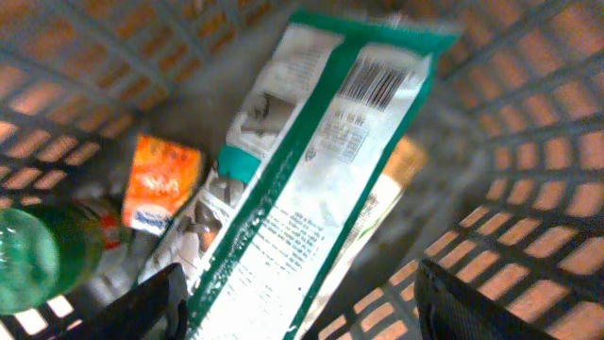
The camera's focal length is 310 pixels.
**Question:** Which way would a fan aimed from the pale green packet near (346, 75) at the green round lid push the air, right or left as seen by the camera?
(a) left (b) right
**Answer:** a

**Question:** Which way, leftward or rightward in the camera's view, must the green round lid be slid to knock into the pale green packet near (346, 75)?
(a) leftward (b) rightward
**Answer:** b

